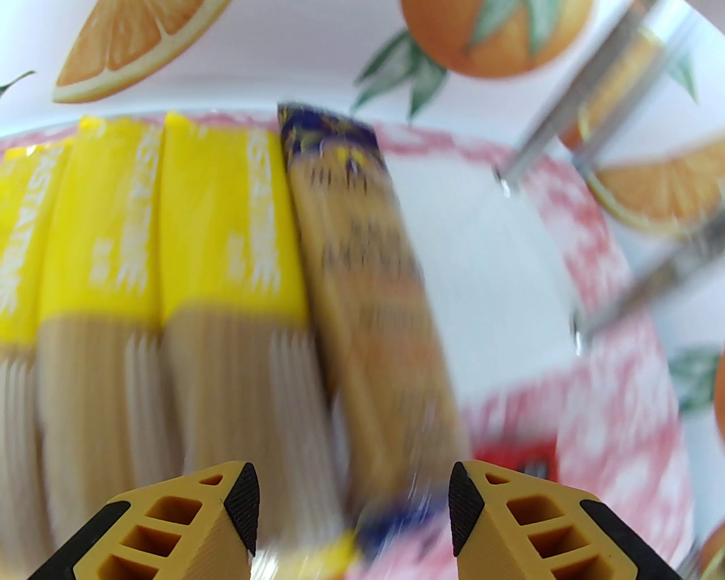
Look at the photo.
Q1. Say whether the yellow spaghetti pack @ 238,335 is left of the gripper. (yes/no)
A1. yes

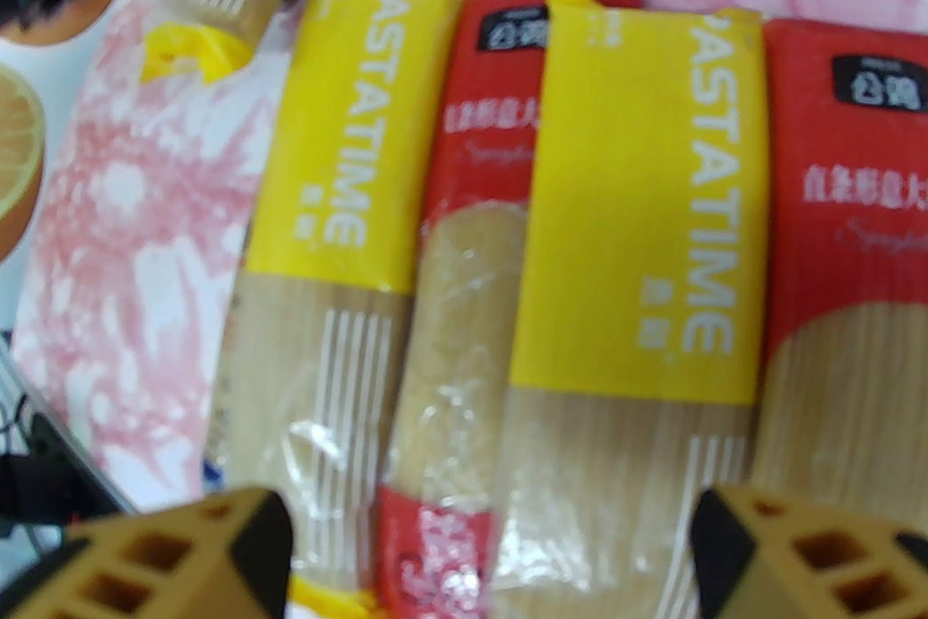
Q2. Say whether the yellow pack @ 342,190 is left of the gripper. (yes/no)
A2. yes

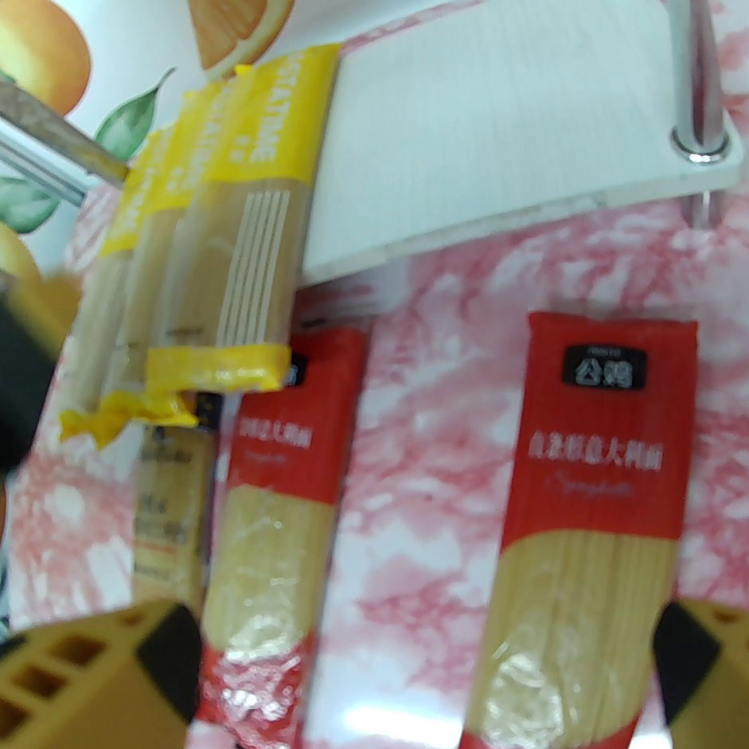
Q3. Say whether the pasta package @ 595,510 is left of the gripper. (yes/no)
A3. no

